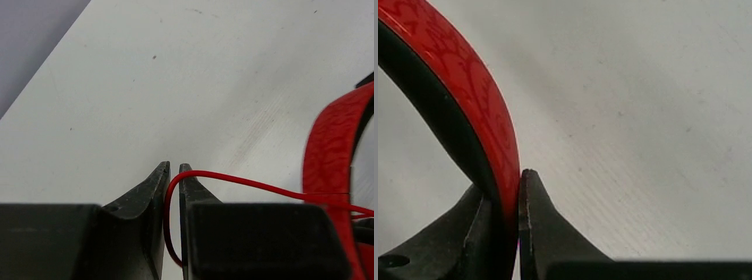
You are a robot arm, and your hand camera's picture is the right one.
depth from camera for the spot at (677,182) -> About 30.6 cm.
How much extra distance from the camera does the spot at (521,51) have compared with the spot at (492,138)? -> About 20.1 cm.
Is distance camera to the spot at (415,119) smaller than 20 cm? Reply YES or NO. -> NO.
